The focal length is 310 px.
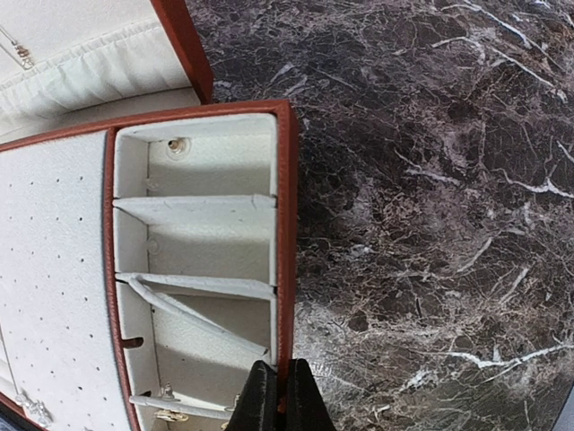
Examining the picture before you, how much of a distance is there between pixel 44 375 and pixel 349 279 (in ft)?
0.67

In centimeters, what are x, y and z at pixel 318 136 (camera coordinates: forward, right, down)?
(22.1, 3.0, -5.8)

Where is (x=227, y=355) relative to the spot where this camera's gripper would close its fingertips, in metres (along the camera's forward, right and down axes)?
(0.002, -0.018, -0.005)

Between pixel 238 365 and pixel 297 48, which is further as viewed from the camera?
pixel 297 48

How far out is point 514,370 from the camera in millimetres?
208

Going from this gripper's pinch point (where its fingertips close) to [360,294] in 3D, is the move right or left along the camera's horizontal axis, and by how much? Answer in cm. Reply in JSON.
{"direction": "right", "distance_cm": 6.0}

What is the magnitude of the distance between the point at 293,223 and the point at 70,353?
0.10 m

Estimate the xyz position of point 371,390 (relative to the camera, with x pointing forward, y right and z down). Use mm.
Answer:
(218, 77, 143)

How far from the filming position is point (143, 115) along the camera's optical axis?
3.52 inches

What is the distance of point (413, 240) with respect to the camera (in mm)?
217

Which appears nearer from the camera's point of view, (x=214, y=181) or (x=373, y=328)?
(x=214, y=181)

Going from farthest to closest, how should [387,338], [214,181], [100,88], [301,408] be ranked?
[387,338]
[100,88]
[214,181]
[301,408]

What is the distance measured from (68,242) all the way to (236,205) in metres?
0.07

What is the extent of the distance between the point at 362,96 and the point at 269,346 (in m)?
0.20

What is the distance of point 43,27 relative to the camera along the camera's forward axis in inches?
4.09

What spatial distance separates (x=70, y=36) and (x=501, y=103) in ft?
1.05

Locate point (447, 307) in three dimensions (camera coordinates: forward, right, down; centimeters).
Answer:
(21.4, 13.5, 7.3)

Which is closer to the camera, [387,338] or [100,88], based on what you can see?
[100,88]

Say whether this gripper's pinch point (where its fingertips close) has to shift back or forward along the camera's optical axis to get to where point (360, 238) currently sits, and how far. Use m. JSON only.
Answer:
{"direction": "forward", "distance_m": 0.126}

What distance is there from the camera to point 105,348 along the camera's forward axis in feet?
0.31

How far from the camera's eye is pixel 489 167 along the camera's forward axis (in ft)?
0.69

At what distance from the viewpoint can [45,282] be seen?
0.324 ft

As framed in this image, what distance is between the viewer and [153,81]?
150 millimetres

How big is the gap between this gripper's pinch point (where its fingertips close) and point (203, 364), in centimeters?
2.8

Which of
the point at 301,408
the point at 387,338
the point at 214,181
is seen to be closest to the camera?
the point at 301,408

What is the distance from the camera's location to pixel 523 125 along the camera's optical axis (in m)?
0.21
